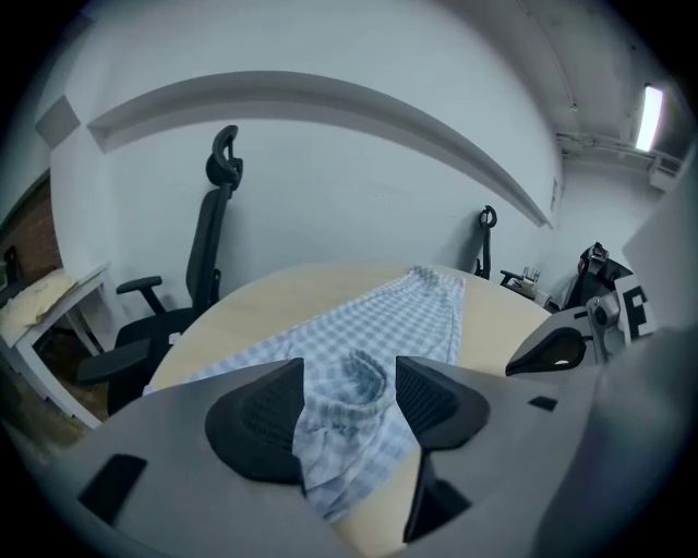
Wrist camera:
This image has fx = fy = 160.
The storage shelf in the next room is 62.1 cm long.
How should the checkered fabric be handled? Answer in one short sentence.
Pinch it gently by an edge and lift slowly so it doesn't bunch up.
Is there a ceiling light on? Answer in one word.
Yes
Could you check if the pants at (382,322) is closer to the camera than 600 mm? Answer yes or no.
yes
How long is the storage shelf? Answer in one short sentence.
The storage shelf is 62.1 cm long.
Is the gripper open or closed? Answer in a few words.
The gripper is open.
